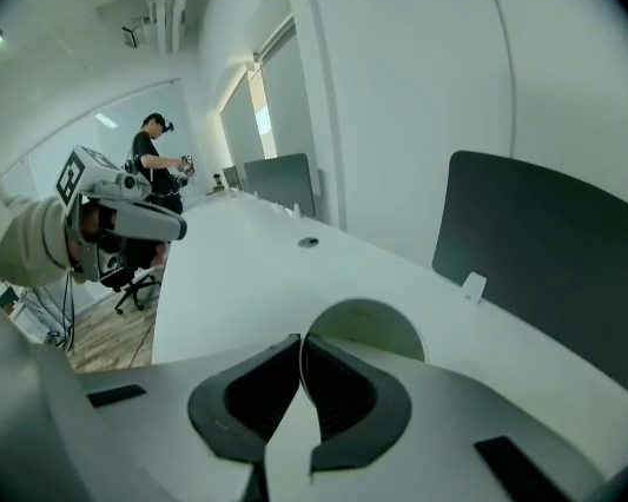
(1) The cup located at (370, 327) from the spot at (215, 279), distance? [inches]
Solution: 18.5 inches.
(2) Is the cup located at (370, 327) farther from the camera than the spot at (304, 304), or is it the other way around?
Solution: The spot at (304, 304).
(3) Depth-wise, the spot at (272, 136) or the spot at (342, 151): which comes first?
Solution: The spot at (342, 151).
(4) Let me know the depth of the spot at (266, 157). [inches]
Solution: 50.8 inches.
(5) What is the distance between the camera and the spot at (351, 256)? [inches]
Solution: 18.7 inches.
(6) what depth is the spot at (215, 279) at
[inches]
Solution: 18.3 inches.
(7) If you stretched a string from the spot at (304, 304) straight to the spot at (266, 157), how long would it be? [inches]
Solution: 51.8 inches.
